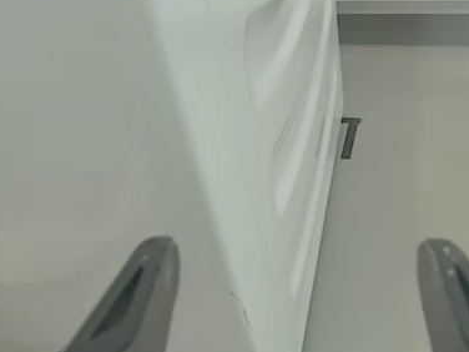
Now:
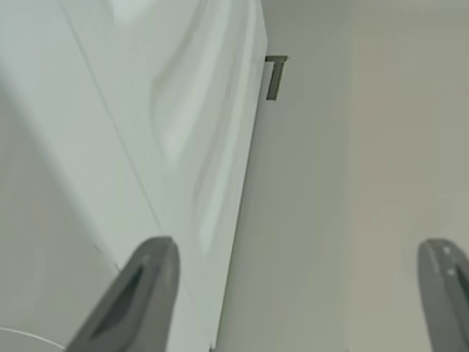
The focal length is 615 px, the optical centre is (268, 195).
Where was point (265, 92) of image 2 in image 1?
[340, 151]
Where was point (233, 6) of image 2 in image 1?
[323, 75]
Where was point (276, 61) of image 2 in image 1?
[350, 123]
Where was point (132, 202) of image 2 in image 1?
[255, 251]
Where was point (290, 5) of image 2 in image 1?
[366, 71]
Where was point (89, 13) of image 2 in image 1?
[240, 97]
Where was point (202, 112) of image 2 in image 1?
[300, 173]
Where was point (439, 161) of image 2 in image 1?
out of view
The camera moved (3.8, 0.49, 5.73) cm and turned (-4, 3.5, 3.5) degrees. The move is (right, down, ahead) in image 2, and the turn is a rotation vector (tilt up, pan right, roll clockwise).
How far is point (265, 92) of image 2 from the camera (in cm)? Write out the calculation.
In image 1: (340, 151)
Lens distortion: small
Without the rotation = (340, 151) rotated by (4, -3.5, -3.5) degrees = (298, 105)
Shift in x = 298 − 265 = 33 px
Pixels from centre = 298 − 268 = 30 px
Depth = (focal length × move right − pixels from centre × move ahead) / shift = (615 × 3.8 − 30 × 5.73) / 33 = (2337 − 171.9) / 33 = 2165.1 / 33 = 65.6 cm
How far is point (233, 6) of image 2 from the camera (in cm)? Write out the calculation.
In image 1: (323, 75)
Lens distortion: small
Without the rotation = (323, 75) rotated by (4, -3.5, -3.5) degrees = (277, 28)
Shift in x = 277 − 233 = 44 px
Pixels from centre = 277 − 268 = 9 px
Depth = (focal length × move right − pixels from centre × move ahead) / shift = (615 × 3.8 − 9 × 5.73) / 44 = (2337 − 51.57) / 44 = 2285.43 / 44 = 51.9 cm
